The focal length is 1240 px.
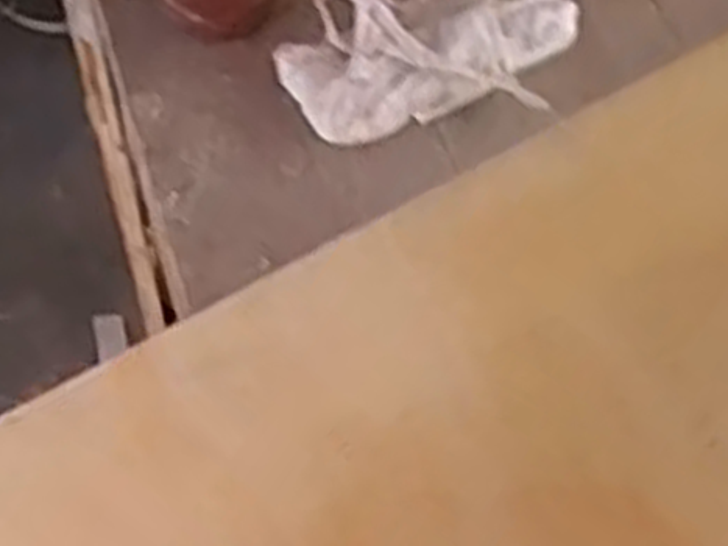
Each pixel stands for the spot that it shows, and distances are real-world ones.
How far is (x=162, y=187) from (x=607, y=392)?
0.349m

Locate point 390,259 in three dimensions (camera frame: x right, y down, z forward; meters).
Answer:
(0.015, -0.007, 0.705)

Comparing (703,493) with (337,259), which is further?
(337,259)

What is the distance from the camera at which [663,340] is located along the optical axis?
629 mm

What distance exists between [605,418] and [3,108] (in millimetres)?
1538

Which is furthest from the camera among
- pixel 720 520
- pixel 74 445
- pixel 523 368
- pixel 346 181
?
pixel 346 181

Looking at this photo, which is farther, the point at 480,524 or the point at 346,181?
the point at 346,181

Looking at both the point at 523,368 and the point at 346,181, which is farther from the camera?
the point at 346,181

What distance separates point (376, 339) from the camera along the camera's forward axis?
2.234 ft

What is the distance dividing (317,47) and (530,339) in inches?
12.48

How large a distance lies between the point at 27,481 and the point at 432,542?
244 millimetres

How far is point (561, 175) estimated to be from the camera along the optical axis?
0.691 m

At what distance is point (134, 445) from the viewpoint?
2.293 ft

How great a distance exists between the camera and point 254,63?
0.907 meters

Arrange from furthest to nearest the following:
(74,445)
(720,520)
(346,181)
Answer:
(346,181), (74,445), (720,520)

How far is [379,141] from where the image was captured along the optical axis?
86.5 cm

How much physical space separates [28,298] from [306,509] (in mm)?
1177

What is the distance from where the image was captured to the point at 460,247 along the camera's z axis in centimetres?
69.2

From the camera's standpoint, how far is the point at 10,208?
1.881 meters

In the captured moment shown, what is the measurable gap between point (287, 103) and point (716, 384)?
1.302 feet

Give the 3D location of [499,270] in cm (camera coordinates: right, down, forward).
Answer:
(7.4, -0.1, 67.7)

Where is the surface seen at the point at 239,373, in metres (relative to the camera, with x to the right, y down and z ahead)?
(-0.070, 0.057, 0.702)

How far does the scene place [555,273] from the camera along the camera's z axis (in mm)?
663
